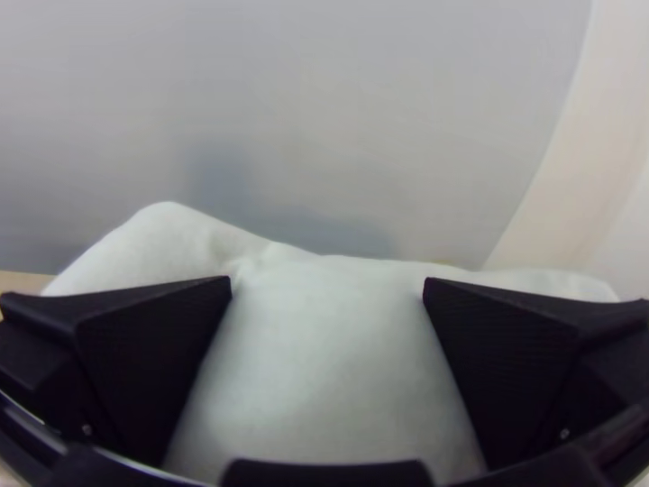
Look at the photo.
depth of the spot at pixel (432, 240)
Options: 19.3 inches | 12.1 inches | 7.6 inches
19.3 inches
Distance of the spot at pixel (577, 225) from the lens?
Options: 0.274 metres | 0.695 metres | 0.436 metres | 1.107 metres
0.695 metres
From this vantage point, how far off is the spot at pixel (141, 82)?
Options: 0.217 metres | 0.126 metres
0.217 metres
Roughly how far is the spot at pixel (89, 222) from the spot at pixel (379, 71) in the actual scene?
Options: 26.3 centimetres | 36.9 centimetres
36.9 centimetres
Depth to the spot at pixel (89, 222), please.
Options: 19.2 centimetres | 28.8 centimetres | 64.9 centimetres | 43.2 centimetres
28.8 centimetres
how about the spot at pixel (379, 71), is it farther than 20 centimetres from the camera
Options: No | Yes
Yes
